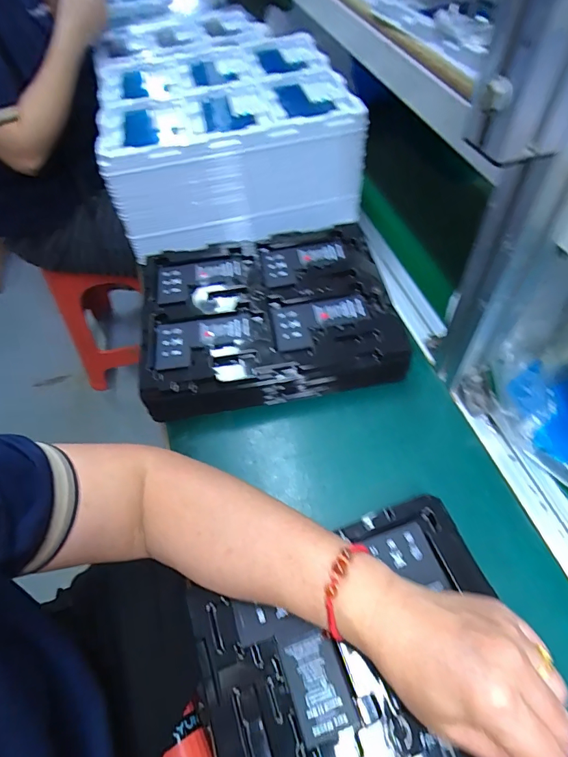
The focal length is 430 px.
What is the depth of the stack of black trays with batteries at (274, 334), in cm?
49.9
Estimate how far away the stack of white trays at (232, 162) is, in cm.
62.8
